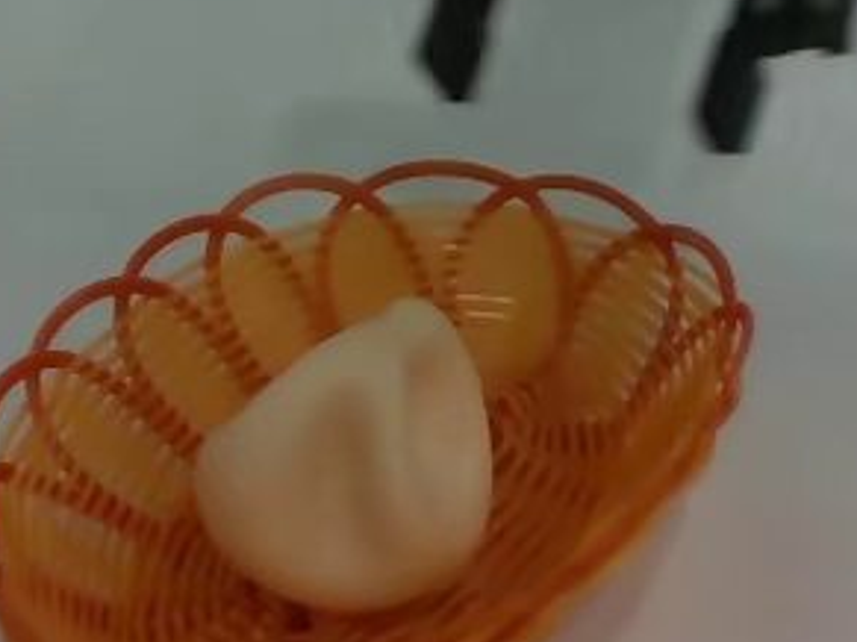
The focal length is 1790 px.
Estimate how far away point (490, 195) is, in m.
0.411
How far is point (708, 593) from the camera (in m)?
0.357
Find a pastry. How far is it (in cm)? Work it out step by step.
Pixel: (351, 454)
Edge pixels: (223, 552), (485, 406)
Size in the image = √((485 − 223)² + (552 − 406)²) = 300 px
Real size ≈ 5.7 cm
Distance = focal length × real size ÷ size in the image = 1790 × 5.7 ÷ 300 = 34.0 cm
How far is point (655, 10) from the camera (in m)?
0.580
